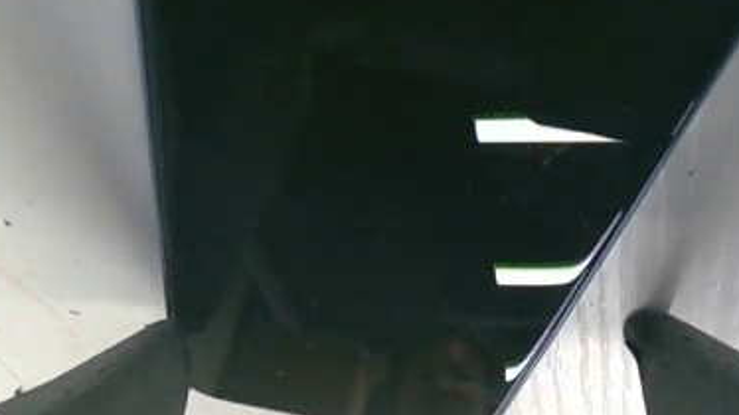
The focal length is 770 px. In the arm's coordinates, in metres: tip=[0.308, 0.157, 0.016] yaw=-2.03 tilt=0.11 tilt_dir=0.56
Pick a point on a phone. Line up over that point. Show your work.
Phone: pixel (437, 48)
Where the gripper would land: (412, 328)
Offset right in the picture ≈ 0.005 m
Offset up in the picture ≈ 0.065 m
Picture right, in the arm's axes = (cos(yaw), sin(yaw)) = (cos(-2.03), sin(-2.03)) = (-0.443, -0.896)
Picture up, in the arm's axes = (-sin(yaw), cos(yaw)) = (0.896, -0.443)
Move = offset right × picture right + offset up × picture up = 0.005 × (-0.443, -0.896) + 0.065 × (0.896, -0.443) = (0.056, -0.033) m
Goal = tip + move = (0.308, 0.157) + (0.056, -0.033) = (0.364, 0.124) m
Length of the move = √(0.056² + (-0.033)²) = 0.065 m
Already lined up (within 0.02 m)? 0.065 ≥ 0.02, so no
